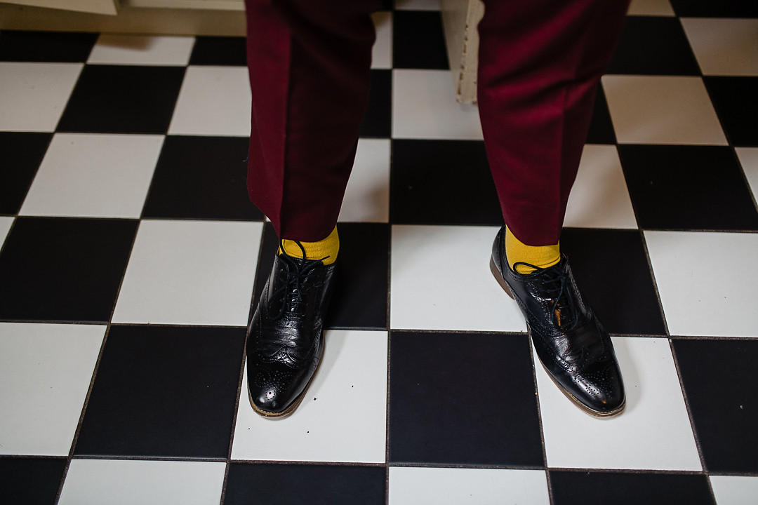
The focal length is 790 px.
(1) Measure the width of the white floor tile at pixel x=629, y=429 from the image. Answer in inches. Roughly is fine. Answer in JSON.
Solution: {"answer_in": 8}
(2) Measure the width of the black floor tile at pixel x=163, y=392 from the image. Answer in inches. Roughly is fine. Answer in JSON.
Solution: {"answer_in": 8}
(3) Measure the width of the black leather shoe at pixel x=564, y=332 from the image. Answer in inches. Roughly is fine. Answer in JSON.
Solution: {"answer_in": 4}
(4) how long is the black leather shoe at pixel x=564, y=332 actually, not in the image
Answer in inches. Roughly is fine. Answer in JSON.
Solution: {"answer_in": 12}
